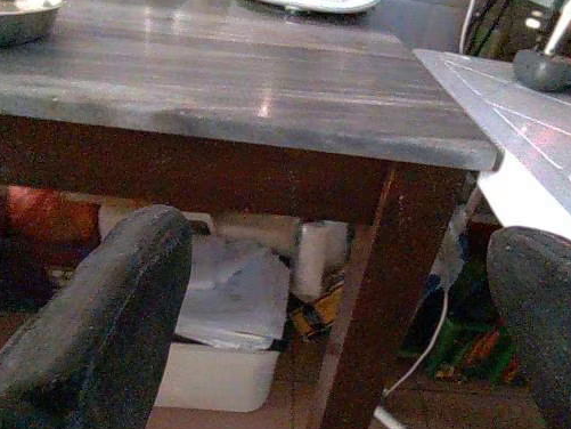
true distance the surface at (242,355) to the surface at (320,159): 541 mm
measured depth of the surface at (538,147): 338 mm
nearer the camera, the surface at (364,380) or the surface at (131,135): The surface at (131,135)
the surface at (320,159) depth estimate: 338 mm
